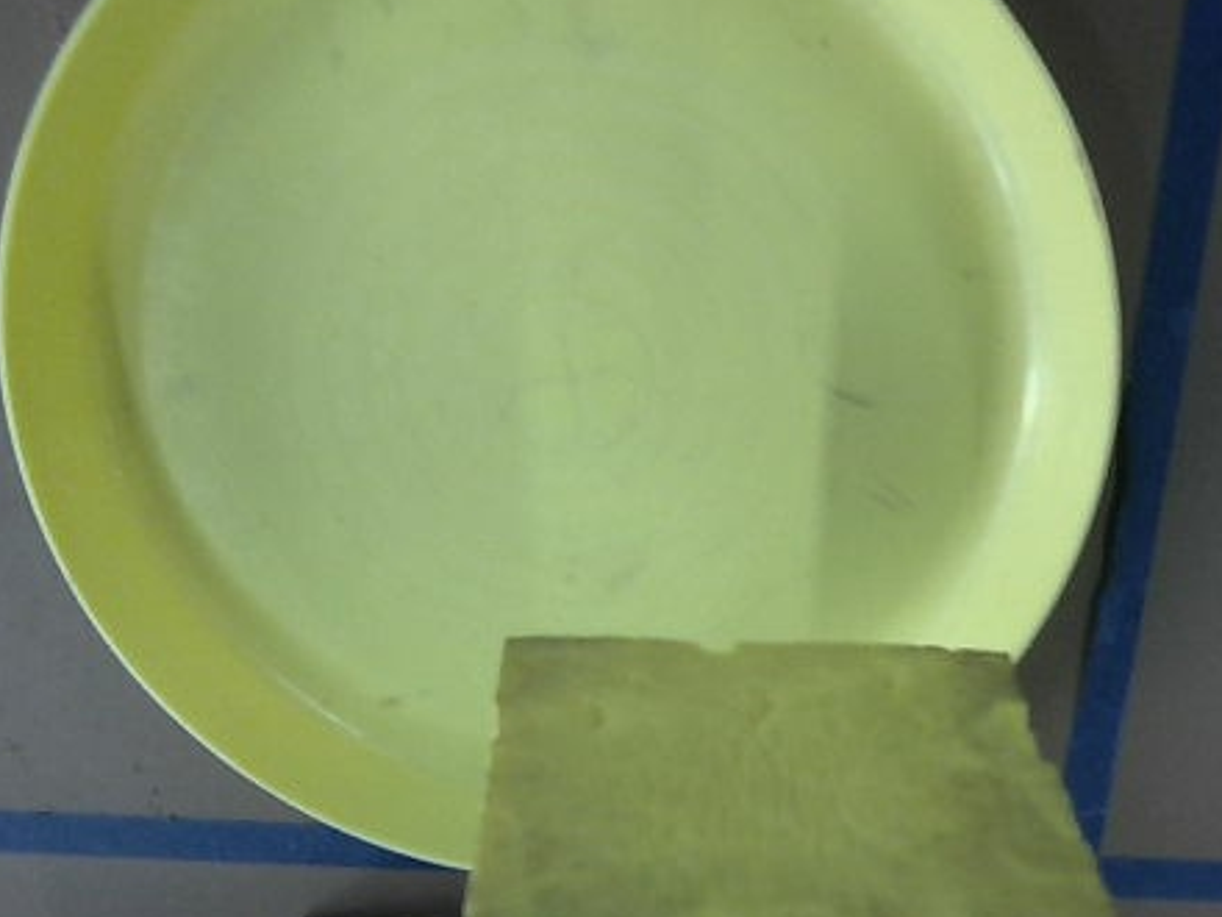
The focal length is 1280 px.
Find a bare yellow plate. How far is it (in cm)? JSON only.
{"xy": [545, 323], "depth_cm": 22.5}
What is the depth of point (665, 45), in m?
0.210
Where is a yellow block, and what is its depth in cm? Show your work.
Location: (795, 907)
Endpoints: (467, 897), (1109, 897)
Size in the image = 1109 - 467 = 642 px
Physical size ≈ 6.1 cm
Depth = focal length · physical size / size in the image = 1280 · 6.1 / 642 = 12.2 cm
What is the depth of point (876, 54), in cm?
20.8
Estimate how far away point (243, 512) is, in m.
0.235
